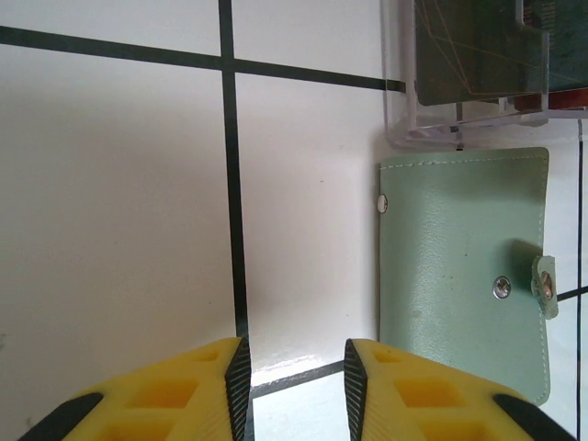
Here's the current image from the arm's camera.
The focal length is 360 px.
(1) Please tell me the depth of the sage-green leather bifold card holder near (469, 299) as seen from the camera. Use millimeters. Roughly is fine.
Solution: about 130 millimetres
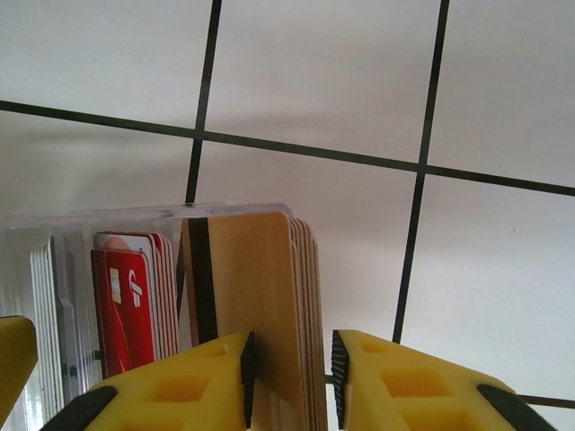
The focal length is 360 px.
(2) Please tell me the depth of the red card near (120, 271) as seen from the camera. Use millimeters. Roughly is fine.
Solution: about 103 millimetres
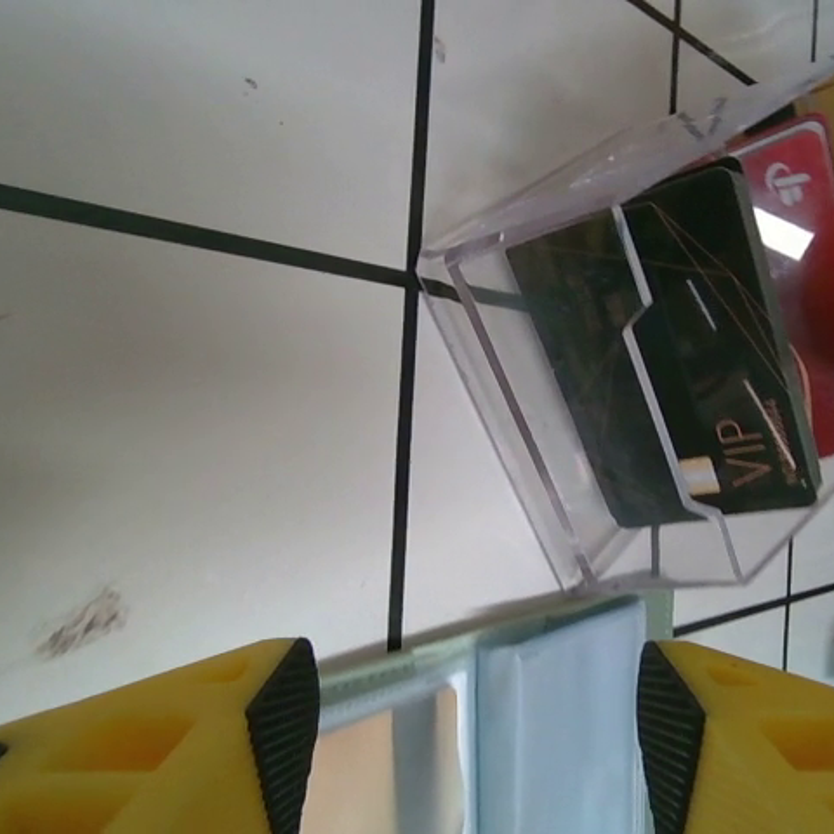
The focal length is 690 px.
(3) Please tell me the depth of the red credit card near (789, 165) as seen from the camera. Use millimeters. Roughly is fine.
Solution: about 159 millimetres
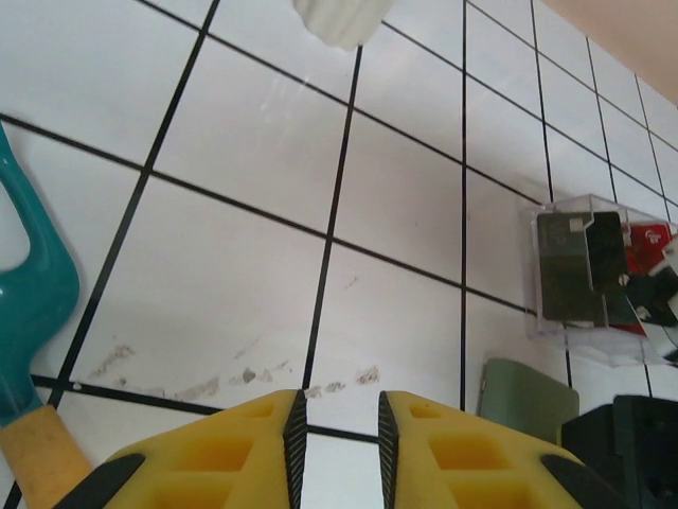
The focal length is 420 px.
(4) Please tell me the depth of the red credit card near (650, 238) as seen from the camera. Use millimeters. Roughly is fine.
Solution: about 303 millimetres
